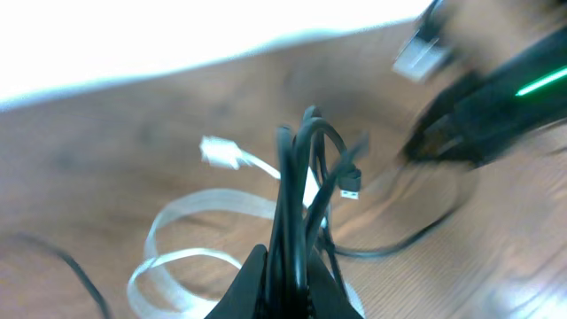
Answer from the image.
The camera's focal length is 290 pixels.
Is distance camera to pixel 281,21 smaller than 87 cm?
Yep.
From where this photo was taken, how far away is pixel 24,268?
27.3 cm.
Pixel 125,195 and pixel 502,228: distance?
59.0 cm.
